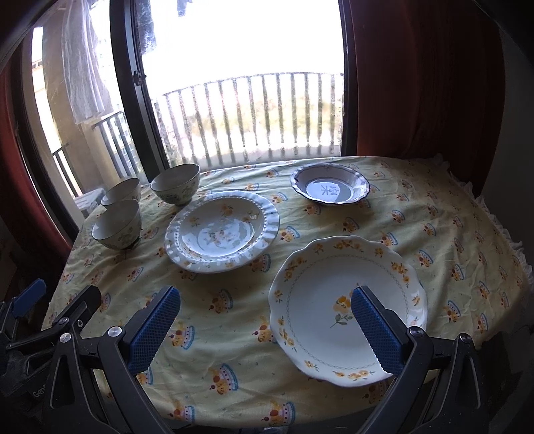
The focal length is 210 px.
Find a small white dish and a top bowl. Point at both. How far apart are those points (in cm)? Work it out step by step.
Small white dish: at (225, 229), depth ≈ 37.9 cm
Top bowl: at (175, 193), depth ≈ 40.6 cm
Gap in the image plane ≈ 14.1 cm
Depth gap = 40.6 − 37.9 = 2.7 cm
Total distance = √(gap in the image plane² + depth gap²) = √(14.1² + 2.7²) = 14.4 cm
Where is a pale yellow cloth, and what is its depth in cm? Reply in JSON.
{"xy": [227, 351], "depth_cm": 22.1}
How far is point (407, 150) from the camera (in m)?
0.52
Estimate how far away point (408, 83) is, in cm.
36.8
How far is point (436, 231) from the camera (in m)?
0.32
